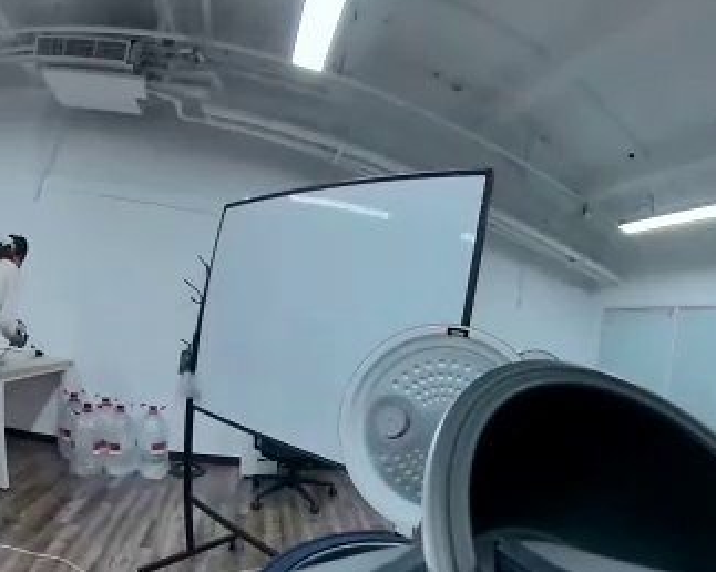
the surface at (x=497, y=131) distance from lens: 3.4 m
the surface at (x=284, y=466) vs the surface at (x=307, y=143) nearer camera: the surface at (x=284, y=466)
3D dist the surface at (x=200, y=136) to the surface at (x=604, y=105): 3.6 m
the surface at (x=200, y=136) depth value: 3.2 m
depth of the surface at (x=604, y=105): 2.5 m
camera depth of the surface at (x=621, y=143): 2.8 m
